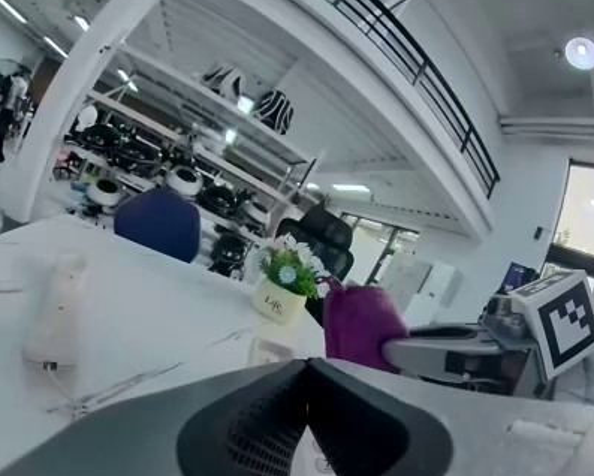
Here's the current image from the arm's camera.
Q1. What's the z-distance of pixel (383, 151) from the camera? (in feet) No need to be exact.
A1. 10 feet.

Q2. What's the z-distance of pixel (174, 63) from the camera? (in feet) No need to be exact.
A2. 11 feet.

Q3. What's the z-distance of pixel (464, 255) from the camera? (in feet) No need to be exact.
A3. 11 feet.

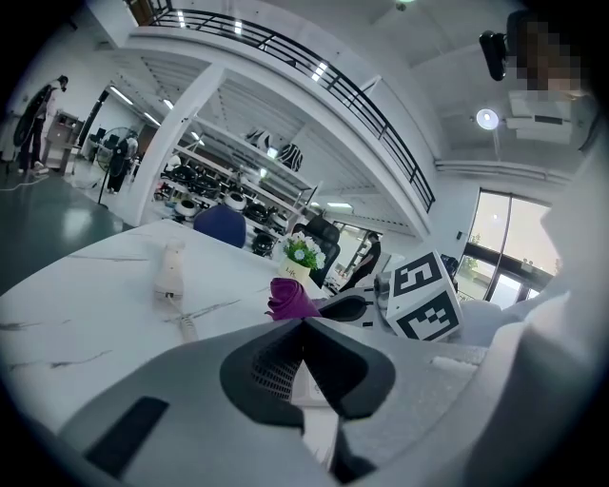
Q4. What's the z-distance of pixel (279, 139) from the camera? (in feet) No need to be exact.
A4. 10 feet.

Q5. What's the z-distance of pixel (397, 245) from the camera? (in feet) No need to be exact.
A5. 12 feet.

Q6. What's the z-distance of pixel (410, 223) from the camera? (in feet) No need to be exact.
A6. 9 feet.

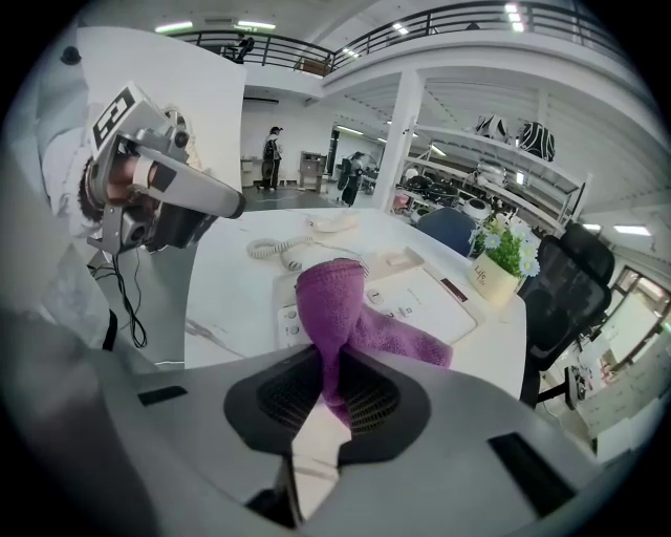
Q7. What's the z-distance of pixel (414, 213) from the camera? (in feet) No need to be exact.
A7. 6 feet.

Q8. What's the z-distance of pixel (295, 197) from the camera? (in feet) No need to be exact.
A8. 12 feet.

Q9. What's the z-distance of pixel (360, 130) from the camera? (in feet) No need to be exact.
A9. 14 feet.

